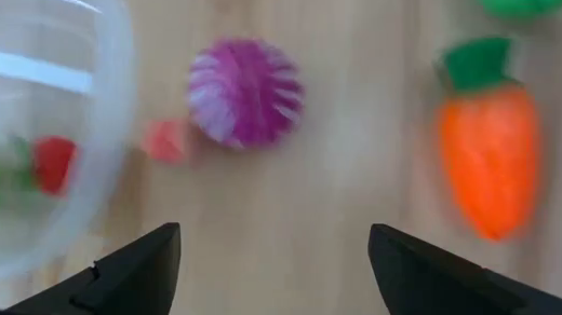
Tell me the width of the purple ball in the real world. Use centimeters. Digits only.

5.3

